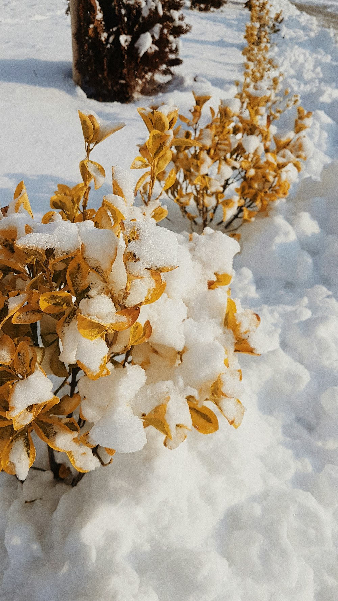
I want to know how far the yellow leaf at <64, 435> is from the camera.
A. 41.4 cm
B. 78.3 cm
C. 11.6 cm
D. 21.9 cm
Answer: A
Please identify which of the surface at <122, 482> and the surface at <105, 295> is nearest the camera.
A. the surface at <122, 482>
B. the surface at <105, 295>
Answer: B
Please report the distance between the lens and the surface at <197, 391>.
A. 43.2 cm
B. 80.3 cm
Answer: A
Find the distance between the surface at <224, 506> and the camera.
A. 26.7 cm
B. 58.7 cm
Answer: B
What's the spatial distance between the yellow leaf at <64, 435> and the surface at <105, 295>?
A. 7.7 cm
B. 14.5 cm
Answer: B
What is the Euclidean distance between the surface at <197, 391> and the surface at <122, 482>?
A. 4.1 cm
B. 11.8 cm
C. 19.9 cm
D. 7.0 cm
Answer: C
